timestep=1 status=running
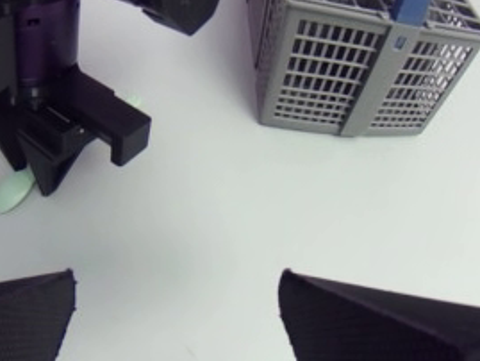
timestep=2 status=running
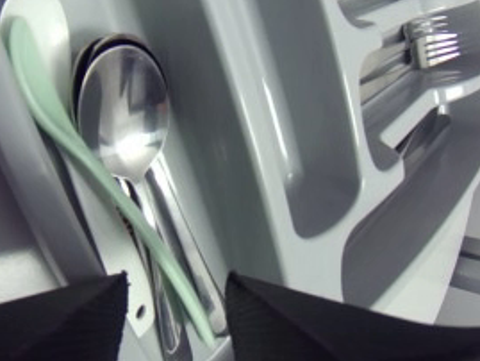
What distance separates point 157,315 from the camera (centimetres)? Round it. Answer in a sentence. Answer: I'd estimate 15 centimetres.
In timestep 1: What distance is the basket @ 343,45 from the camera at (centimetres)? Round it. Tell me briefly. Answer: Looks like 23 centimetres.
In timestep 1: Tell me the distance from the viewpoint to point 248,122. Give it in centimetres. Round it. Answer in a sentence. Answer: The depth is 31 centimetres.
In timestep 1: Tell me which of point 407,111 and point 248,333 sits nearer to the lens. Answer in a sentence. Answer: Pretty sure it's point 248,333.
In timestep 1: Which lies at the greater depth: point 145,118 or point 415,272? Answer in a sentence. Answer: The more distant is point 415,272.
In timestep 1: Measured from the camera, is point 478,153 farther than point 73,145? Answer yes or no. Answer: yes
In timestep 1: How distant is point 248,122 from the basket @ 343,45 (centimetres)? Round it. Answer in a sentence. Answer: I get 10 centimetres.
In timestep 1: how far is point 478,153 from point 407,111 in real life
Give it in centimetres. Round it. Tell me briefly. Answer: About 11 centimetres, straight-line.
